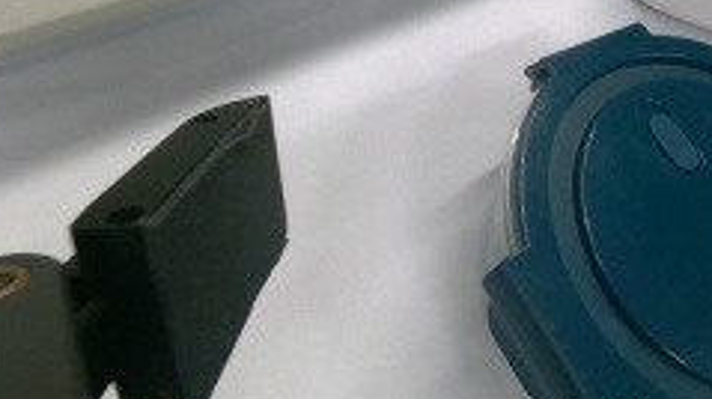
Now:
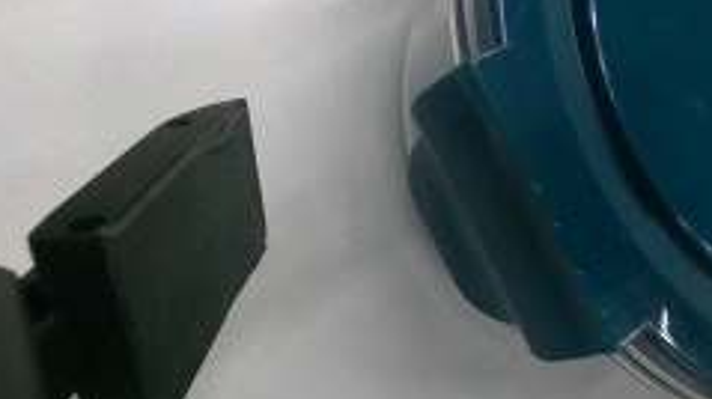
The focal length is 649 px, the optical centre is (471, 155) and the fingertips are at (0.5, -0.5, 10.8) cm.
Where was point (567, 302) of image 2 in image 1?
[579, 393]
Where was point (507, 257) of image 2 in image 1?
[543, 370]
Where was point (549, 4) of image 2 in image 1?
[554, 219]
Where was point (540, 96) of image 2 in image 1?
[550, 277]
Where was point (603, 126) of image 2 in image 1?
[600, 288]
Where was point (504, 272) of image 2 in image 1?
[545, 378]
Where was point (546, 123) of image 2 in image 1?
[556, 289]
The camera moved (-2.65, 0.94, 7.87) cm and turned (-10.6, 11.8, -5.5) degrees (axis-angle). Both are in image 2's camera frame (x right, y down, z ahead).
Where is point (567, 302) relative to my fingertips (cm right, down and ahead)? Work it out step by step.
In image 1: (579, 393)
Lens distortion: small
With the camera's turn undone = (579, 393) rotated by (10.6, -11.8, 5.5) degrees = (426, 265)
Disparity in x = 426 - 567 = -141 px
Pixels from centre = 426 - 471 = -45 px
Depth = (focal length * move right - pixels from centre * move ahead) / disparity = (649 * (-2.65) - (-45) * 7.87) / (-141) = (-1719.85 - (-354.15)) / (-141) = -1365.7 / (-141) = 9.7 cm
Right of the camera = (x - centre x) * depth / focal length = (567 - 471) * 9.7 / 649 = 1.4 cm
Down from the camera = (y - centre y) * depth / focal length = (302 - 155) * 9.7 / 649 = 2.2 cm
Offset = (right, down, depth) - fingertips = (1.4, 2.2, 9.7) - (0.5, -0.5, 10.8) = (0.9, 2.7, -1.1) cm
Between the fingers? no
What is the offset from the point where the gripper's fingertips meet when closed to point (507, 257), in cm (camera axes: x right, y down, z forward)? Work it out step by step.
In image 1: (543, 370)
Lens distortion: small
With the camera's turn undone = (543, 370) rotated by (10.6, -11.8, 5.5) degrees = (394, 242)
Disparity in x = 394 - 507 = -113 px
Pixels from centre = 394 - 471 = -77 px
Depth = (focal length * move right - pixels from centre * move ahead) / disparity = (649 * (-2.65) - (-77) * 7.87) / (-113) = (-1719.85 - (-605.99)) / (-113) = -1113.86 / (-113) = 9.9 cm
Right of the camera = (x - centre x) * depth / focal length = (507 - 471) * 9.9 / 649 = 0.5 cm
Down from the camera = (y - centre y) * depth / focal length = (257 - 155) * 9.9 / 649 = 1.6 cm
Offset = (right, down, depth) - fingertips = (0.5, 1.6, 9.9) - (0.5, -0.5, 10.8) = (0.0, 2.1, -0.9) cm
Between the fingers? maybe
